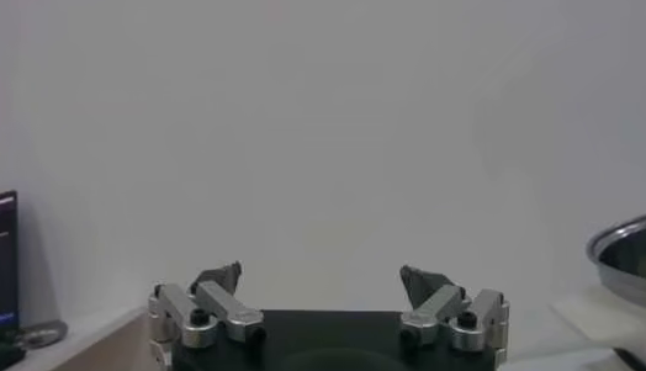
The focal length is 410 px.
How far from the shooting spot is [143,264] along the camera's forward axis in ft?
2.299

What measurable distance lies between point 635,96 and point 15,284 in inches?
40.76

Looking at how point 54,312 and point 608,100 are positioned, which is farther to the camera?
point 54,312

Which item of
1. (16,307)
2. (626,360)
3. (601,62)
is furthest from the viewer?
(16,307)

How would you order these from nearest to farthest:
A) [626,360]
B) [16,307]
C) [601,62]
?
[626,360]
[601,62]
[16,307]

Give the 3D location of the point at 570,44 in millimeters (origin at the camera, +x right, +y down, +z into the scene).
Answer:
(357, -203, 591)

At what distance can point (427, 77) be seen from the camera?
0.620 m

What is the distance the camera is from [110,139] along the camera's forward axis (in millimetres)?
697

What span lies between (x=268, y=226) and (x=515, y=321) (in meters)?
0.406

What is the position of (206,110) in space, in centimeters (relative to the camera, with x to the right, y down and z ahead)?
(-19.7, -12.6, 67.1)

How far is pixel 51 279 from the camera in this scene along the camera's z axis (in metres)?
0.726

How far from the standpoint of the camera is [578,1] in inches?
23.09

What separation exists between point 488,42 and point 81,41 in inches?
27.00

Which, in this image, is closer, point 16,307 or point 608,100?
point 608,100

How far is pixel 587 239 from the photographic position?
1.979ft

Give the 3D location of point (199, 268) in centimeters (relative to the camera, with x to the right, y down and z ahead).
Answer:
(-21.2, 14.1, 68.8)

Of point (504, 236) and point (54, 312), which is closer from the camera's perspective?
point (504, 236)

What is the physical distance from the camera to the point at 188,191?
68.3 centimetres

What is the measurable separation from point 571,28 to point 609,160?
0.648ft

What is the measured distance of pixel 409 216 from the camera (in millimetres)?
635

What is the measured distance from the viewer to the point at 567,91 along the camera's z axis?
0.594 meters

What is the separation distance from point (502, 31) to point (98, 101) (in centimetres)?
67.7

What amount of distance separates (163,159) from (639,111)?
2.398 feet
